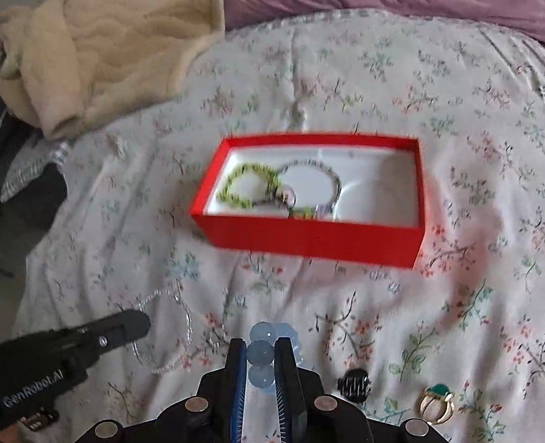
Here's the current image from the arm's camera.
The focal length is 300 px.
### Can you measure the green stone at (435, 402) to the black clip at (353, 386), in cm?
6.3 centimetres

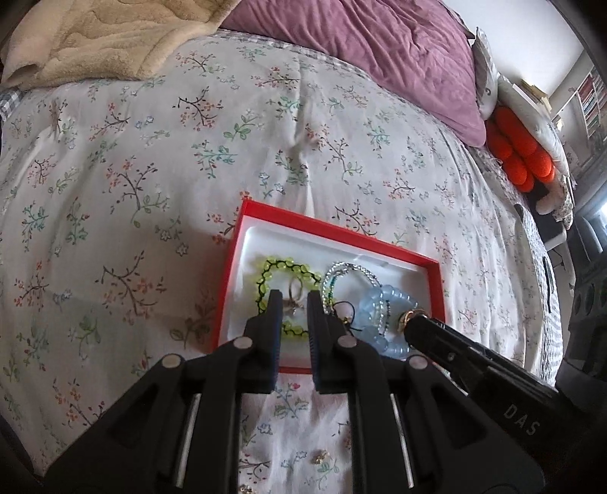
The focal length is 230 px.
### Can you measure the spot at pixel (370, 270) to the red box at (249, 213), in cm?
10.0 centimetres

